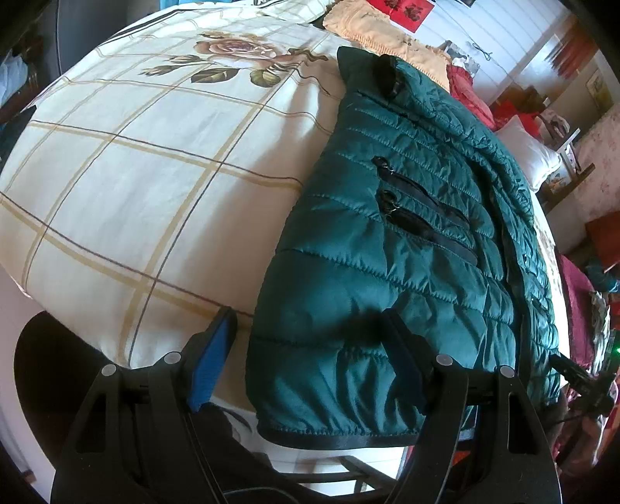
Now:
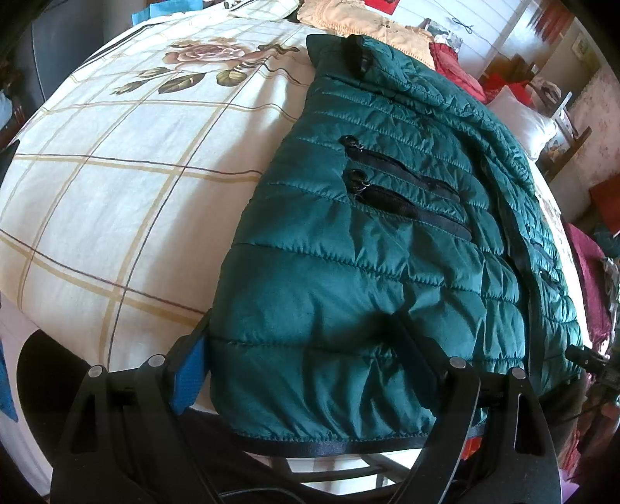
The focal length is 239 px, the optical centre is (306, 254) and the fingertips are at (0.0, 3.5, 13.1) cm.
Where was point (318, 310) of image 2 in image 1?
[356, 317]
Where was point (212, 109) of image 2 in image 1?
[247, 108]
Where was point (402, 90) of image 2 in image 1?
[427, 116]
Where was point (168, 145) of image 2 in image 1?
[203, 137]
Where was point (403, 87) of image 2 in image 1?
[429, 114]
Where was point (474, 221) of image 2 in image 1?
[480, 248]
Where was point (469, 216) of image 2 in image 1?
[476, 243]
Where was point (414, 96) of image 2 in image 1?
[437, 124]
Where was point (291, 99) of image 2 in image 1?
[323, 110]
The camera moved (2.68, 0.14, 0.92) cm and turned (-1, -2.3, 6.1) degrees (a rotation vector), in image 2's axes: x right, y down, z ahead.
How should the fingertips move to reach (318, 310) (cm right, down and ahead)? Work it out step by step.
Match in image 1: (356, 317)
Lens distortion: small
Without the rotation = (356, 317) rotated by (1, 2.3, -6.1) degrees = (372, 307)
Shift in x = 372 - 318 = 54 px
Pixels from centre = 372 - 306 = 66 px
Depth = (focal length * move right - pixels from centre * move ahead) / shift = (239 * 2.68 - 66 * 0.92) / 54 = (640.52 - 60.72) / 54 = 579.8 / 54 = 10.7 cm
Right of the camera = (x - centre x) * depth / focal length = (318 - 306) * 10.7 / 239 = 0.5 cm
Down from the camera = (y - centre y) * depth / focal length = (310 - 254) * 10.7 / 239 = 2.5 cm
From the fingertips = (right, down, depth) - fingertips = (0.5, 2.5, 10.7) - (0.0, 3.5, 13.1) = (0.5, -1.0, -2.4) cm
Would the fingertips close on that exact spot? maybe
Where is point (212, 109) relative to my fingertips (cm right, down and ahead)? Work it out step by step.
Match in image 1: (247, 108)
Lens distortion: too large to triangulate
Depth ≈ 18.7 cm
Right of the camera ≈ -9.1 cm
Down from the camera ≈ -14.0 cm
From the fingertips = (right, down, depth) - fingertips = (-9.1, -14.0, 18.7) - (0.0, 3.5, 13.1) = (-9.1, -17.5, 5.6) cm
Would the fingertips close on that exact spot? no
